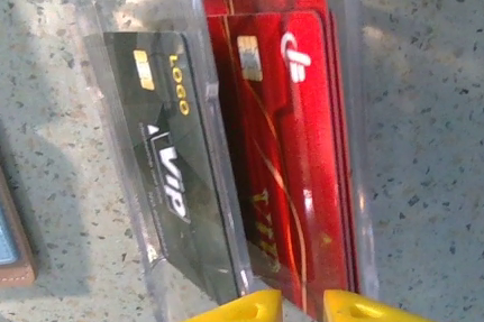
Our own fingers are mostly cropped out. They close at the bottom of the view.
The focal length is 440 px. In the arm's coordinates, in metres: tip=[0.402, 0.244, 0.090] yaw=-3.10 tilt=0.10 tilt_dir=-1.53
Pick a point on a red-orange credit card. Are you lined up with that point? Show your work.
Red-orange credit card: at (273, 37)
Where the gripper would land: (301, 247)
Offset right in the image: about -0.006 m
Offset up in the image: about 0.053 m
Image right, in the arm's axes = (cos(yaw), sin(yaw)) = (cos(-3.10), sin(-3.10)) = (-0.999, -0.042)
Image up, in the arm's axes = (-sin(yaw), cos(yaw)) = (0.042, -0.999)
Move = offset right * image right + offset up * image up = -0.006 * (-0.999, -0.042) + 0.053 * (0.042, -0.999) = (0.008, -0.053) m
Target = tip + move = (0.402, 0.244) + (0.008, -0.053) = (0.410, 0.191) m
Distance to move = sqrt(0.008^2 + (-0.053)^2) = 0.054 m
Lined up (within 0.02 m)? 0.054 >= 0.02, so no
